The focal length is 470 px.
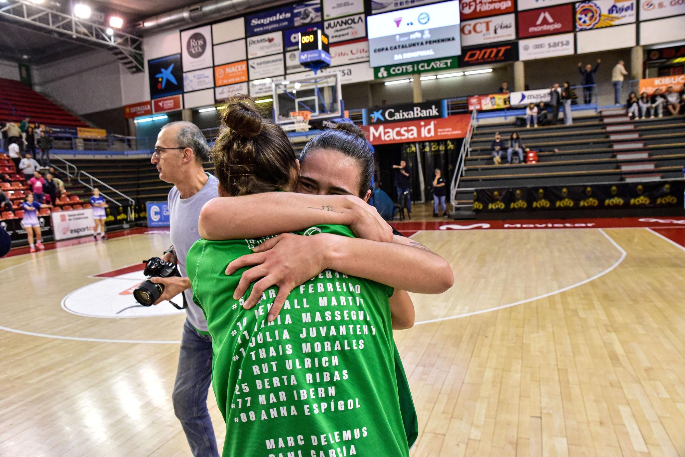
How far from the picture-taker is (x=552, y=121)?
54.0 feet

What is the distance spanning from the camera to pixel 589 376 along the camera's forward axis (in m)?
3.53

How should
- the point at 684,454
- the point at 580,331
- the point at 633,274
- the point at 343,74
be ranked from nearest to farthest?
the point at 684,454 < the point at 580,331 < the point at 633,274 < the point at 343,74

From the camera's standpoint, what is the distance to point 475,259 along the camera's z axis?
803 cm

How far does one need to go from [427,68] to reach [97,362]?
17.4 metres

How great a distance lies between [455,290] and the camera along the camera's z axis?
6.18 m

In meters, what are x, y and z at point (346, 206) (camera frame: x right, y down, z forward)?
(0.01, -0.05, 1.06)

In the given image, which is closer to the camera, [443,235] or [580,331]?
[580,331]

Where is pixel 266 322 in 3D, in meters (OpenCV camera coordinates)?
(-0.14, 0.18, 0.88)

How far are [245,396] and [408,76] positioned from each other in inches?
786

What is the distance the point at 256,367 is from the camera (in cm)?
87

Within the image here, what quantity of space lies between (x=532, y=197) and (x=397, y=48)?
31.2ft

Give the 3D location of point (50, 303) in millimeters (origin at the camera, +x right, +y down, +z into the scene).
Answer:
(-4178, 1075, 6684)

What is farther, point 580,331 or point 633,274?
point 633,274

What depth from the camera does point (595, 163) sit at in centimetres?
1401

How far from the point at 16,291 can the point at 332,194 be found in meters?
8.30

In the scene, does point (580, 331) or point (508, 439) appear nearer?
point (508, 439)

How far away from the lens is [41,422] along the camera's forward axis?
3.30 meters

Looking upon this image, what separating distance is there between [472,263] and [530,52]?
44.6 ft

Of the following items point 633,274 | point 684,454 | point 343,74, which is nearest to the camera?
point 684,454

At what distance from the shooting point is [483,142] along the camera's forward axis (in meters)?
16.6

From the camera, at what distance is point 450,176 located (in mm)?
20375

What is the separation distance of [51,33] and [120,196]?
946 cm
